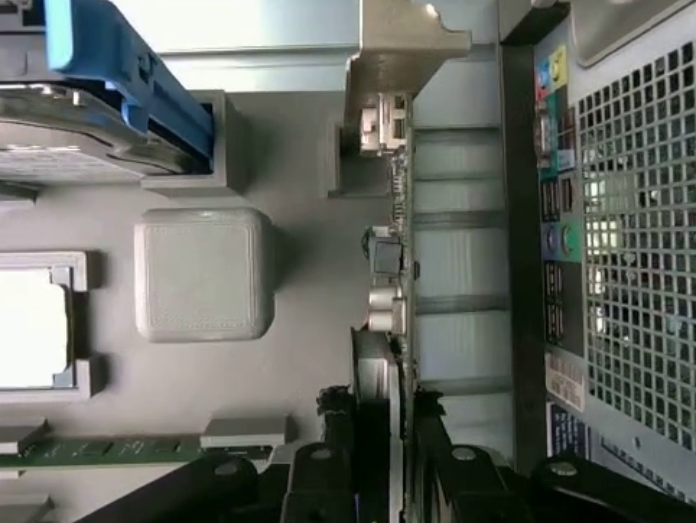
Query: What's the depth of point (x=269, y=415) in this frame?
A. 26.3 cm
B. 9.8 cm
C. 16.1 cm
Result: A
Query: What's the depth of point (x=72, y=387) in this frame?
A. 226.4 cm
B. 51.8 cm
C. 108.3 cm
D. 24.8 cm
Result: D
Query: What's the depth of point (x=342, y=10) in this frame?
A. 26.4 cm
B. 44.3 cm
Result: A
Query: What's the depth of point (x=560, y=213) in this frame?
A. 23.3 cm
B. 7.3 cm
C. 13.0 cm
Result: A
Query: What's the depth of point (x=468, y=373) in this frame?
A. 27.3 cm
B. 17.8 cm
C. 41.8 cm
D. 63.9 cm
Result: A
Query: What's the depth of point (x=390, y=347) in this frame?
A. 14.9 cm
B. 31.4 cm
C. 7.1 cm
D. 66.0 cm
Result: A
